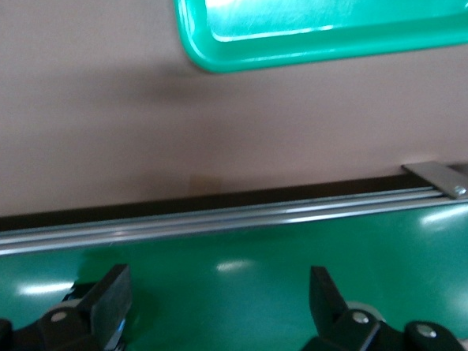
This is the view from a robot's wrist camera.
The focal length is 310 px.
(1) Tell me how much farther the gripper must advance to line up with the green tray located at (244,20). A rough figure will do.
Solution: around 3 inches
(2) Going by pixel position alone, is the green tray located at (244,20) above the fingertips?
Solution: yes
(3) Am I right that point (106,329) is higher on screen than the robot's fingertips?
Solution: no
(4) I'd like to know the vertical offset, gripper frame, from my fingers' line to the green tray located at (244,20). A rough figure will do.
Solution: 6 inches up
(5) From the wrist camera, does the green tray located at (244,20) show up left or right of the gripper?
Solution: right
